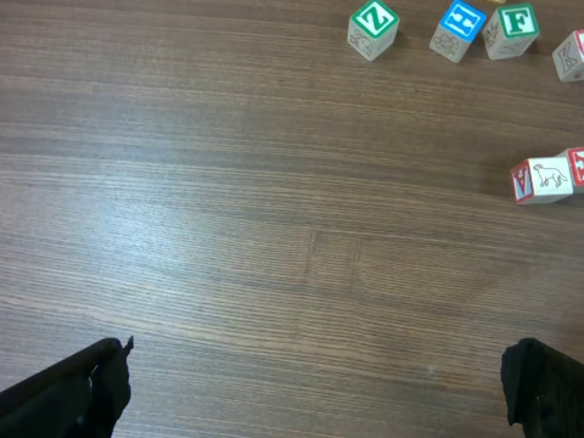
Report the depth value at the point at (246, 371). (Unit: millimeters) A rough figure will do. ~297 millimeters
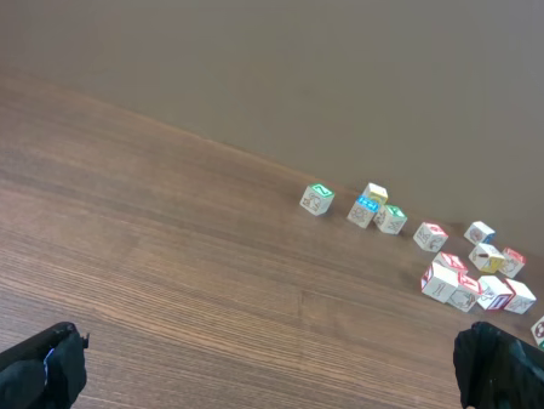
Report the depth value at the point at (183, 212). (Unit: millimeters) A rough figure will do. ~426 millimeters
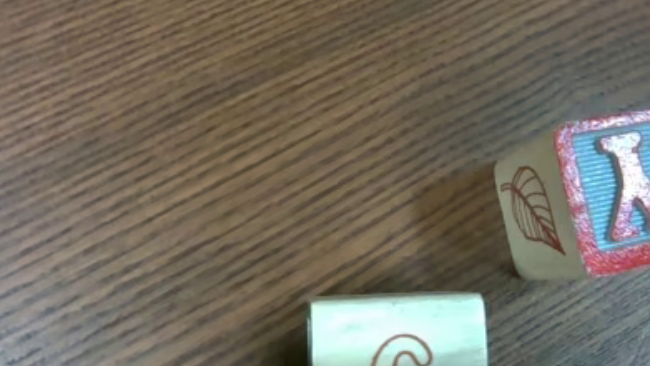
Report the depth value at the point at (300, 125). (Unit: millimeters) A rough figure will do. ~127 millimeters
